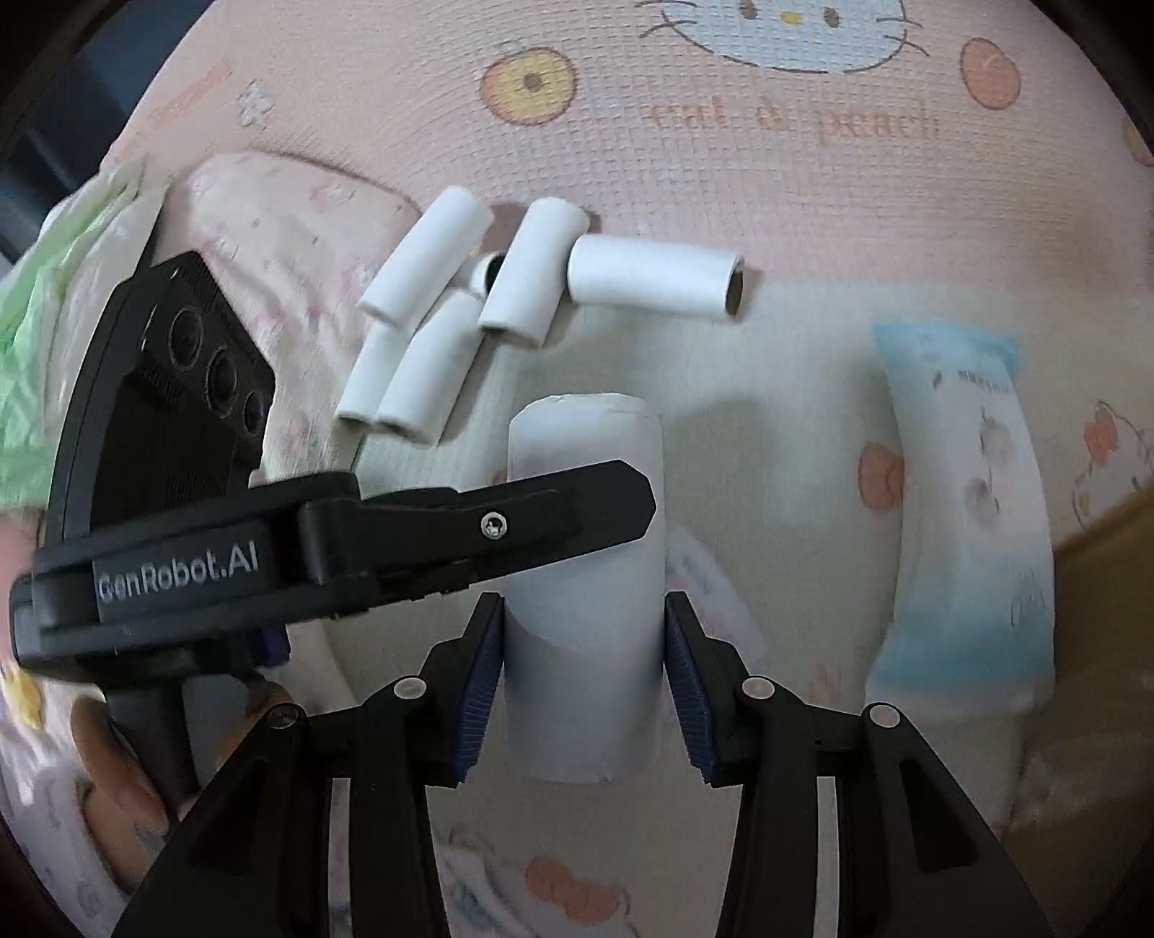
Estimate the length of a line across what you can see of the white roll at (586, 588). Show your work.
Physical span ~ 3.9 cm
Edge pixels: (503, 588), (664, 588)
Apparent span = 664 - 503 = 161 px
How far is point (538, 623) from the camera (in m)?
0.098
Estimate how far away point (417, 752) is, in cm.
6.1
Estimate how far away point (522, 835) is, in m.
0.162
